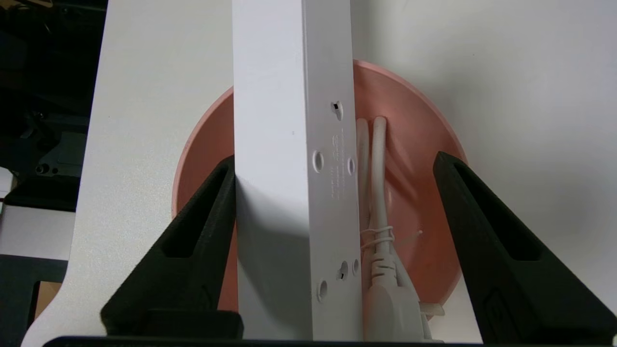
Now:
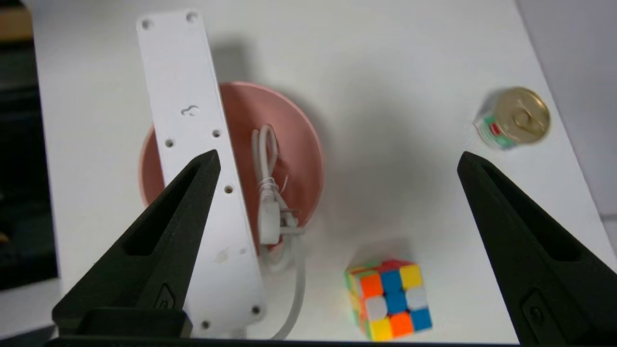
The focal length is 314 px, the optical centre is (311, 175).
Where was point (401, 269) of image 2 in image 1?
out of view
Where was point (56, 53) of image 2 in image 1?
out of view
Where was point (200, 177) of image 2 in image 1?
on the gripper
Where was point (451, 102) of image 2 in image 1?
out of view
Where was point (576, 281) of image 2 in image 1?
on the gripper
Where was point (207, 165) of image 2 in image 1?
on the gripper
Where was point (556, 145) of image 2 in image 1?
out of view
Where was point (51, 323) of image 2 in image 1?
[67, 259]
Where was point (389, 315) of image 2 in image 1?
out of view
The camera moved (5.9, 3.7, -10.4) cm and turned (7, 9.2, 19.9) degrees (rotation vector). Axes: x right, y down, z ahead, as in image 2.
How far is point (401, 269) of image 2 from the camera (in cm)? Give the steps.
Same point in image 1: out of view, so can't triangulate
Depth ~ 27.7 cm
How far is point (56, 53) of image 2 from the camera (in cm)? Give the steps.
Same point in image 1: out of view, so can't triangulate
Depth ~ 33.2 cm
